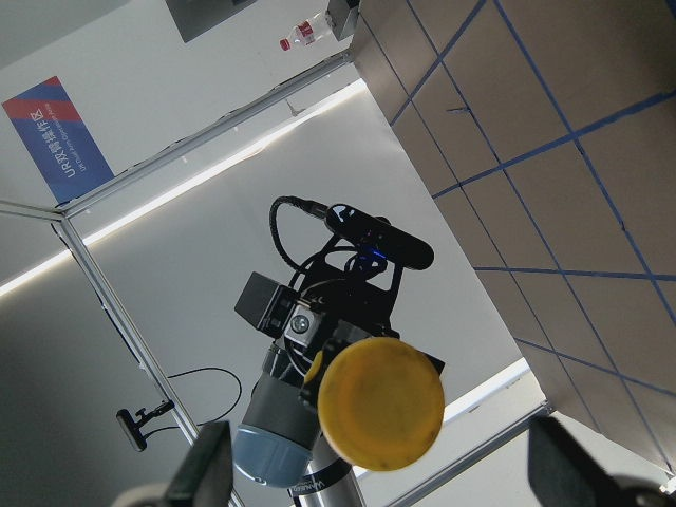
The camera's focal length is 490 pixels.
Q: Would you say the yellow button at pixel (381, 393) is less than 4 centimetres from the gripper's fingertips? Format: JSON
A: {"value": true}
